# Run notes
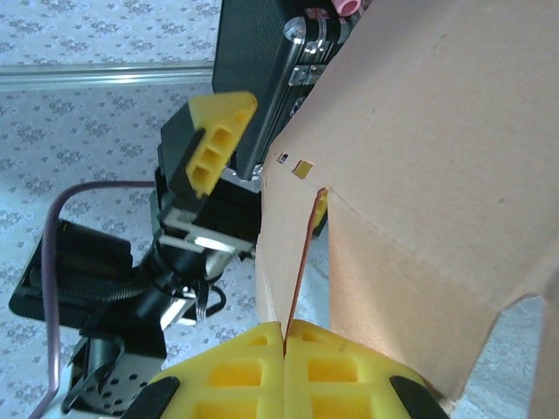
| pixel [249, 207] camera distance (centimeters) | 26.3 |
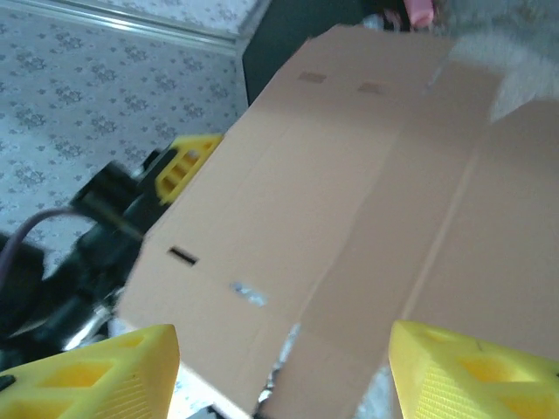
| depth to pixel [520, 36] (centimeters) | 26.1 |
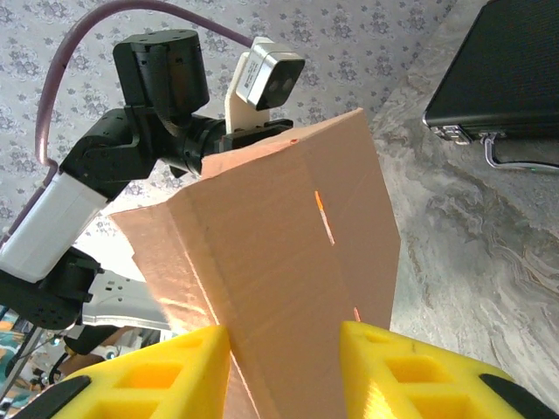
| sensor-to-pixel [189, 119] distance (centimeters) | 31.1 |
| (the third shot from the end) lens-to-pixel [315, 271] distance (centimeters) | 49.5 |
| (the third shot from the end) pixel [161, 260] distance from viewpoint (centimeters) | 24.7 |
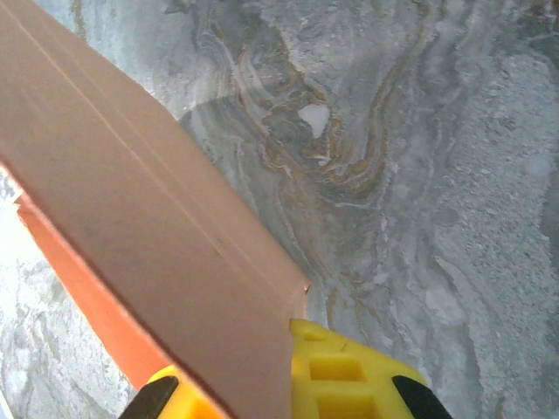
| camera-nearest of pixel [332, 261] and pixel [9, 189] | pixel [332, 261] |
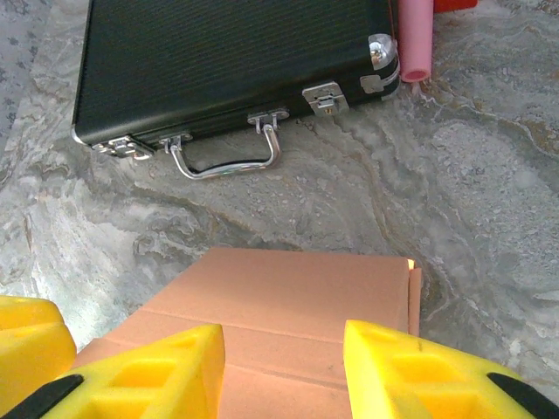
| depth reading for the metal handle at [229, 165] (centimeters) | 30.4 |
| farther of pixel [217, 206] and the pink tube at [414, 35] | pixel [217, 206] |
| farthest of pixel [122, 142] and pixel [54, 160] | pixel [54, 160] |
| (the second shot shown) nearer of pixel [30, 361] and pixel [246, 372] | pixel [246, 372] |
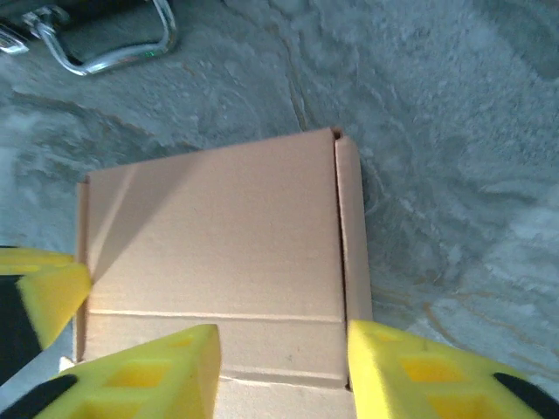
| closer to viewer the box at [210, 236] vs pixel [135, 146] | box at [210, 236] |
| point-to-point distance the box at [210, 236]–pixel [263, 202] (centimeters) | 3.0 |
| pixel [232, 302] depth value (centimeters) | 14.6 |
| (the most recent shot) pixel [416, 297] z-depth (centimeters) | 16.2 |
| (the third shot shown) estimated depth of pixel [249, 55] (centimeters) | 23.6 |
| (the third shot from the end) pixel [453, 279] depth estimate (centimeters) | 19.1 |
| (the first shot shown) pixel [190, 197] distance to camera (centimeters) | 19.7 |
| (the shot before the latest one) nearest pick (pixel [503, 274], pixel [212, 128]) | pixel [503, 274] |
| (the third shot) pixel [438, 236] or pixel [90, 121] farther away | pixel [90, 121] |
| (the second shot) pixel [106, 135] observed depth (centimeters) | 73.4 |
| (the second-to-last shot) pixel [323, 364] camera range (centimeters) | 14.1 |
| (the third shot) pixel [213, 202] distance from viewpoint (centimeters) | 8.3 |
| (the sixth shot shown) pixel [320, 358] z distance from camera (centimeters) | 13.1 |
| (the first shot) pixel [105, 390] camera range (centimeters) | 26.2 |
